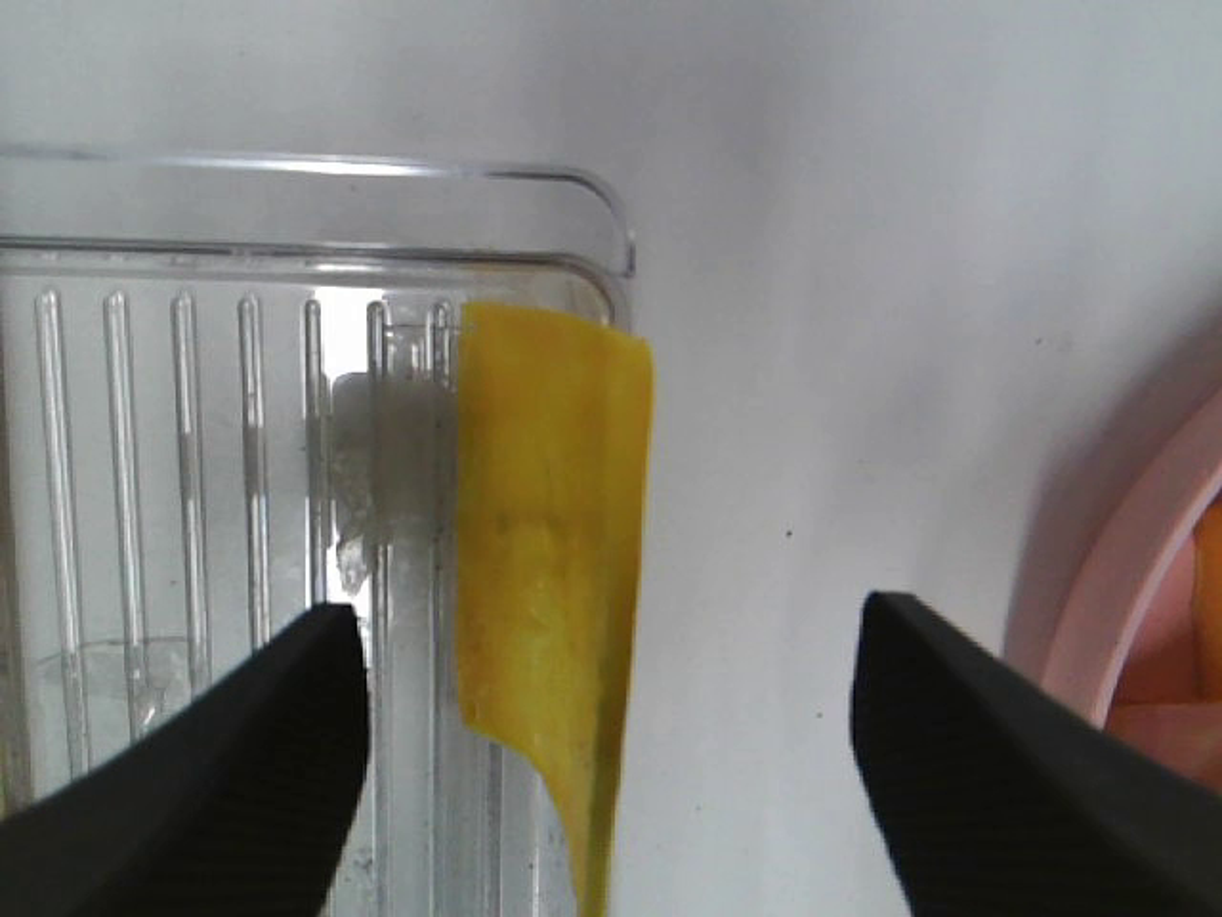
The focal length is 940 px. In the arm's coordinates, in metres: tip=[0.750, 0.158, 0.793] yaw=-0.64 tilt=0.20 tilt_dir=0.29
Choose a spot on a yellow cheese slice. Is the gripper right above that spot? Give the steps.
Yellow cheese slice: at (554, 386)
Spot straight below the gripper: (577, 570)
Offset right in the image ≈ -0.004 m
Offset up in the image ≈ 0.031 m
Image right, in the arm's axes = (cos(yaw), sin(yaw)) = (cos(-0.64), sin(-0.64)) = (0.802, -0.597)
Image up, in the arm's axes = (-sin(yaw), cos(yaw)) = (0.597, 0.802)
Move = offset right × image right + offset up × image up = -0.004 × (0.802, -0.597) + 0.031 × (0.597, 0.802) = (0.015, 0.027) m
Goal = tip + move = (0.750, 0.158) + (0.015, 0.027) = (0.765, 0.185) m
Length of the move = √(0.015² + 0.027²) = 0.031 m
Lined up (within 0.02 m)? 0.031 ≥ 0.02, so no
